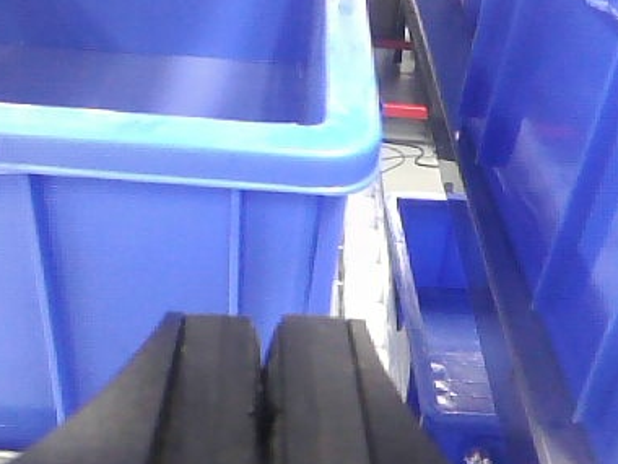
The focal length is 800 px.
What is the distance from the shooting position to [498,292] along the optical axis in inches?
17.53

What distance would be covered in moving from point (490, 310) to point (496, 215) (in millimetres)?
68

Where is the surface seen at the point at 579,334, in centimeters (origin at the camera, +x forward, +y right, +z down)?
(37.1, 11.9, 4.5)

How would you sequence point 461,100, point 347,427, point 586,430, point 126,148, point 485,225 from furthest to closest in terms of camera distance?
point 461,100 > point 485,225 > point 586,430 > point 126,148 > point 347,427

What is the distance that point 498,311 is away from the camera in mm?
433

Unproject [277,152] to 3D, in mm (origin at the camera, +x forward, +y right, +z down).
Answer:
(241, -10, -24)

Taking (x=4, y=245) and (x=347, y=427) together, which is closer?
(x=347, y=427)

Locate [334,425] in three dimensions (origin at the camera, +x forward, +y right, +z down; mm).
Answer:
(93, 3, 22)

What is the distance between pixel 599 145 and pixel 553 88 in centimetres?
7.4

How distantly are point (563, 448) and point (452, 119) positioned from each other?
31.8cm

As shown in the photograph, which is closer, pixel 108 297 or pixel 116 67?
pixel 108 297

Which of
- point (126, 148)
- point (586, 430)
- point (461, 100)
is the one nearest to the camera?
point (126, 148)

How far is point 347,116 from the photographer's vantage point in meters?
0.255

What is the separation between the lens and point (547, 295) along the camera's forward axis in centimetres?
39.9

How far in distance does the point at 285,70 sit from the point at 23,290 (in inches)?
17.43

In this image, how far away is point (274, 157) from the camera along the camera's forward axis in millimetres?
241

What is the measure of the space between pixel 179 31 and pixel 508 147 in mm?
291

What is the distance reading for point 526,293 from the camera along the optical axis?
0.442 m

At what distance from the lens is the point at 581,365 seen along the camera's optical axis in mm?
367

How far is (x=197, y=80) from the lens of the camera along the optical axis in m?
0.636

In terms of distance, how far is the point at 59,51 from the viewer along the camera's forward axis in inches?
25.21

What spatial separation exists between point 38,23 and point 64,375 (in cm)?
44.9

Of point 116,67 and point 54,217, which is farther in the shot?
point 116,67
